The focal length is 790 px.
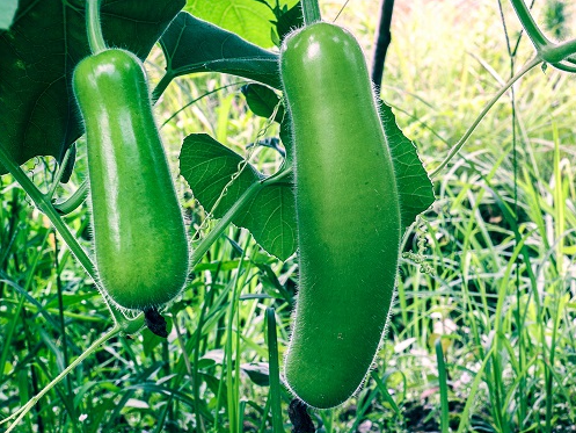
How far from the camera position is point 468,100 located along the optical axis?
404 centimetres

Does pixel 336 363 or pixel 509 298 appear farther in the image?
pixel 509 298

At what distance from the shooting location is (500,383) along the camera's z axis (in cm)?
155

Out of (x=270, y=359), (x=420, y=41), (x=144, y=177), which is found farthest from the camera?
(x=420, y=41)

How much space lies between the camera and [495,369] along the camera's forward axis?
4.90ft

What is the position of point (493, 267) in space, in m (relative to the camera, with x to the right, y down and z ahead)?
(0.64, 0.16, 2.46)

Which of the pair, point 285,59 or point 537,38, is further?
point 537,38

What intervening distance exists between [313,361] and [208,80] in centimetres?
365

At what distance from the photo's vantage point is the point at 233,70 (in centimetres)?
104

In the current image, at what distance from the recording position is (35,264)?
1622 mm

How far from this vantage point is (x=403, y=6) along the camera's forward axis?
626cm

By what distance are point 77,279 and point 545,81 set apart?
119 inches

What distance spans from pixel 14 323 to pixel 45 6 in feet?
2.60

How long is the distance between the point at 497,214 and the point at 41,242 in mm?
2346

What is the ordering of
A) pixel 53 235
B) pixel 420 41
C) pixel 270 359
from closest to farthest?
pixel 270 359 < pixel 53 235 < pixel 420 41

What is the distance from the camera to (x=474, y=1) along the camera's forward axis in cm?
498

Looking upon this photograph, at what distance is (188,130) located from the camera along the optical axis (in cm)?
311

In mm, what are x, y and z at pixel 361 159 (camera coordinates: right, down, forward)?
(63, -49, 683)

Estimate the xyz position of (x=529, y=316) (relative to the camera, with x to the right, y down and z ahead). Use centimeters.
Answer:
(71, 29, 233)

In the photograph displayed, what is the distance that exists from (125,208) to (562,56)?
1.72ft

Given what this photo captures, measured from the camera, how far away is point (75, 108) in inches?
41.1

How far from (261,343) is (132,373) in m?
0.51
